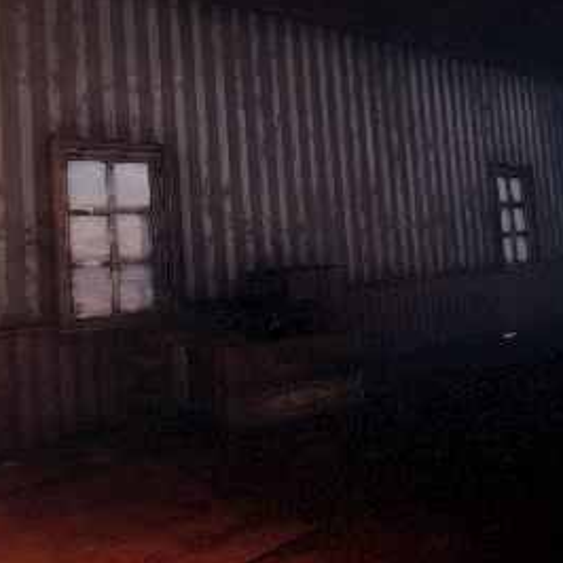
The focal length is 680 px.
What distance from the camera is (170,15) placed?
623 cm

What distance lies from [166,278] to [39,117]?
65.8 inches

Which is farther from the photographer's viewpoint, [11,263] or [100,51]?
[100,51]

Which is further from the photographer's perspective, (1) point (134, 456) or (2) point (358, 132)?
(2) point (358, 132)

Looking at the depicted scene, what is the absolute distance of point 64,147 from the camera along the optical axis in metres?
5.61

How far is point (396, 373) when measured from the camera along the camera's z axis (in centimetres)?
666

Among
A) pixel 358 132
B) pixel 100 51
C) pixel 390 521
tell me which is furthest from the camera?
pixel 358 132

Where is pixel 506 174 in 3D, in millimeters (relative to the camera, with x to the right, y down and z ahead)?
(3322, -1585, 9461)

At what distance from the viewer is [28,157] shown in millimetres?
5520

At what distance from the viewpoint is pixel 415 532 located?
9.78 feet

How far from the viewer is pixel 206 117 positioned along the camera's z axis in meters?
6.46

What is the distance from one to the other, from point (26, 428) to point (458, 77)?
6640 mm

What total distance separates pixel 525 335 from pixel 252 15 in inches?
197

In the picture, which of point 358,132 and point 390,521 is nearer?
point 390,521

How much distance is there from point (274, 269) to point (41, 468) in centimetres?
251

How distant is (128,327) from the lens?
5962 millimetres

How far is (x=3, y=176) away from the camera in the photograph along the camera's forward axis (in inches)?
213

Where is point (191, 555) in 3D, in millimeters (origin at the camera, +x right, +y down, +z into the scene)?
(-337, 1091, 3022)

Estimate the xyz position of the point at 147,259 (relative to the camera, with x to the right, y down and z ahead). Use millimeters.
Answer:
(-1121, -236, 6126)

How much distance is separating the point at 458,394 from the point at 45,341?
322 cm

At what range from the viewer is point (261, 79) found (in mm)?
6838

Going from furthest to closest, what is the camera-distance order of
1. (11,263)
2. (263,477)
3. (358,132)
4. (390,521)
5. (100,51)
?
(358,132)
(100,51)
(11,263)
(263,477)
(390,521)

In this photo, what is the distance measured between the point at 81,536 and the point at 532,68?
9.21 m
